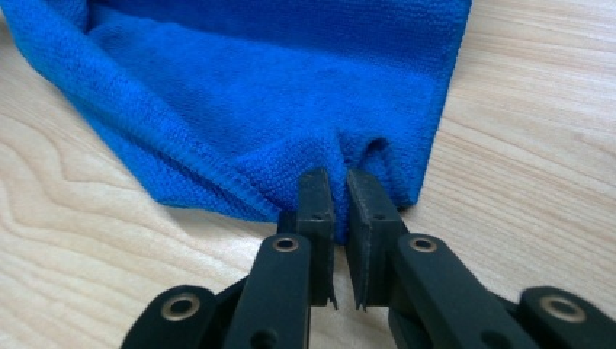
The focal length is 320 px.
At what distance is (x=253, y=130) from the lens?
5.19 inches

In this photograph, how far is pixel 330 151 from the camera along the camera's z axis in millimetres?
108

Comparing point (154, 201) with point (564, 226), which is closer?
point (564, 226)

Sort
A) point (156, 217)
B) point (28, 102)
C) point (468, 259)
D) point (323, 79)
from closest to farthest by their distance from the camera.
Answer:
point (468, 259) < point (156, 217) < point (323, 79) < point (28, 102)

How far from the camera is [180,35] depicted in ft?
0.611

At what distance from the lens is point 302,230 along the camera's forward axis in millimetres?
75

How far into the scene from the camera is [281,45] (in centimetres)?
16.8

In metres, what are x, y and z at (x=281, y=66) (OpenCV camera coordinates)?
(-0.013, -0.056, 0.161)

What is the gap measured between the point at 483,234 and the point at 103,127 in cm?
16.6

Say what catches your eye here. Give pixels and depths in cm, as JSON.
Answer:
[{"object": "cloth", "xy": [291, 95], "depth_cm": 14.4}]

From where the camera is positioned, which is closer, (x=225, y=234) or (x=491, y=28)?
(x=225, y=234)

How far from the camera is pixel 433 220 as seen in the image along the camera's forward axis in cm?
11.3

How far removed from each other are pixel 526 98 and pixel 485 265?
7.8cm

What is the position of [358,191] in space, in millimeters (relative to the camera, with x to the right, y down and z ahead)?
(14, 4, 87)

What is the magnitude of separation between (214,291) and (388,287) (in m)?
0.064

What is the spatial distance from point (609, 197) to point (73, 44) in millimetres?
216

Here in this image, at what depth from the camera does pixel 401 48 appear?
135 millimetres

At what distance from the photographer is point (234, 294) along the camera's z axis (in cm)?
6.6
